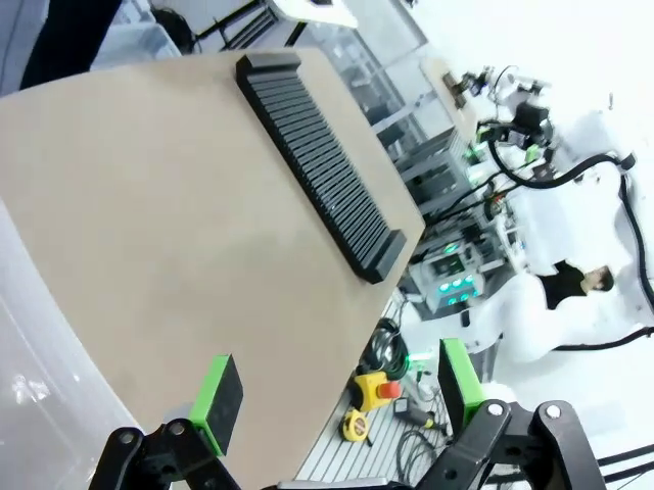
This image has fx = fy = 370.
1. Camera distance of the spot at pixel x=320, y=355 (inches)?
21.8 inches
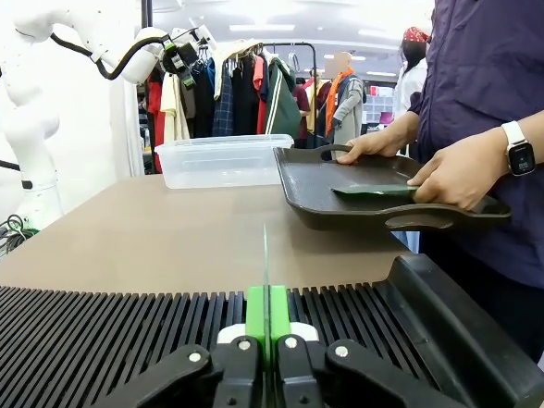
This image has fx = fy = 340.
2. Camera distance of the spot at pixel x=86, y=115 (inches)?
68.8 inches
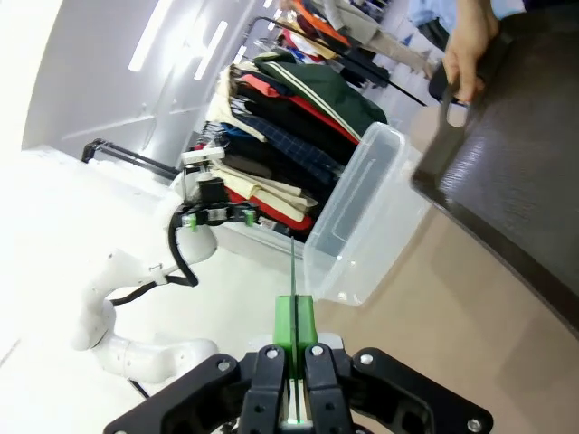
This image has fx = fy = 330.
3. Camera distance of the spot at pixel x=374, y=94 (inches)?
165.3 inches
